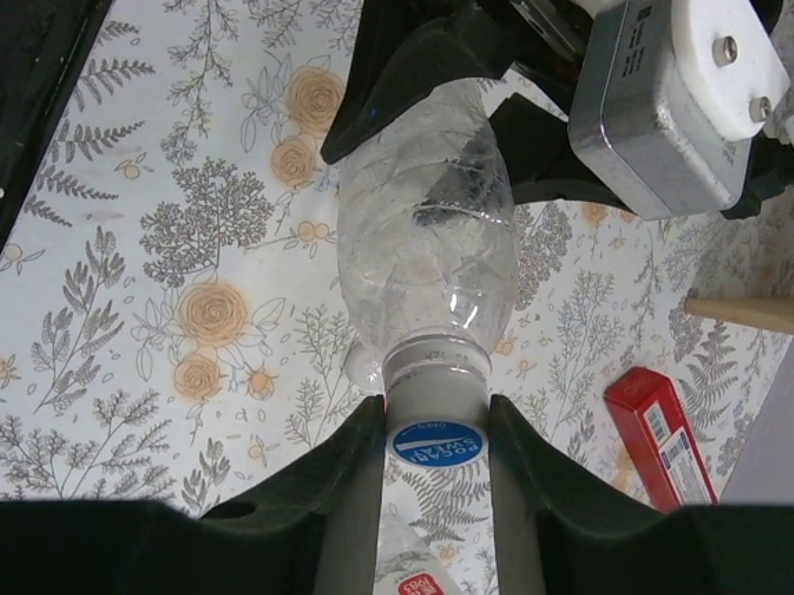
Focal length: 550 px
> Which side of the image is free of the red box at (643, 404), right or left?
left
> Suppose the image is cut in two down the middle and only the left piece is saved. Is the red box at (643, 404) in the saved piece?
no
